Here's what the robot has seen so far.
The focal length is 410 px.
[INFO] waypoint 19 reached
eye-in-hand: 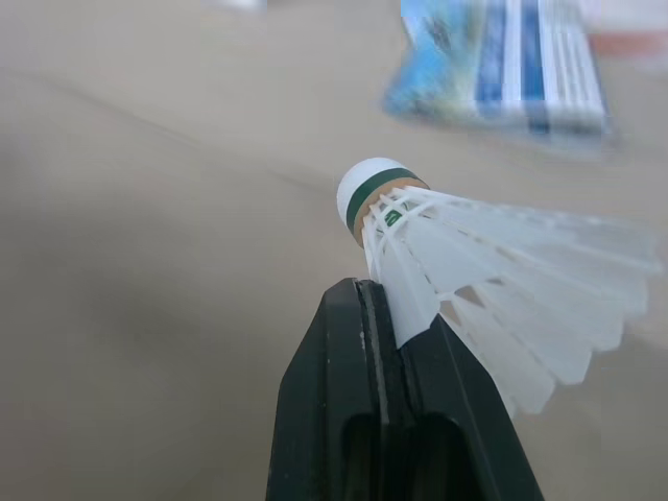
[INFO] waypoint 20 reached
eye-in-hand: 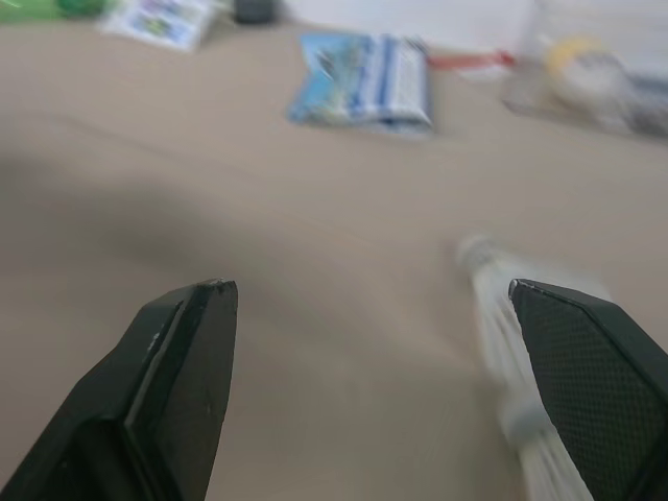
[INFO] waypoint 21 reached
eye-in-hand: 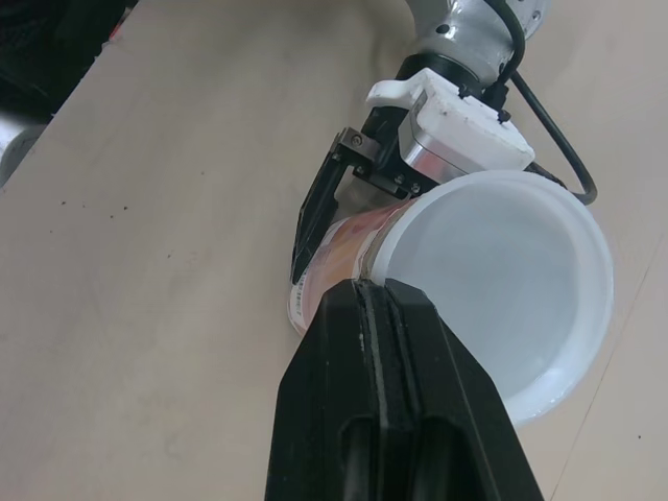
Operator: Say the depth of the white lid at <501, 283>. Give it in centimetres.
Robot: approx. 11.8 cm
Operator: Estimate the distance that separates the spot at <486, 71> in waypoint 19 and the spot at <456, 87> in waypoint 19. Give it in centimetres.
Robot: approx. 2.6 cm
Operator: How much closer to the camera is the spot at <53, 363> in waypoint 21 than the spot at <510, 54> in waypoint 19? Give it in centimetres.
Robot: 4.4 cm
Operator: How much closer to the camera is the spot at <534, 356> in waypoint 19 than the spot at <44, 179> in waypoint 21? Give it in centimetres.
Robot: 11.8 cm
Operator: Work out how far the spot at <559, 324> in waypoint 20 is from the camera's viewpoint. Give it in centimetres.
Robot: approx. 8.1 cm
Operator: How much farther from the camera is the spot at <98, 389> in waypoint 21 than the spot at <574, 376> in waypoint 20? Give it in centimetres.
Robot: 13.5 cm
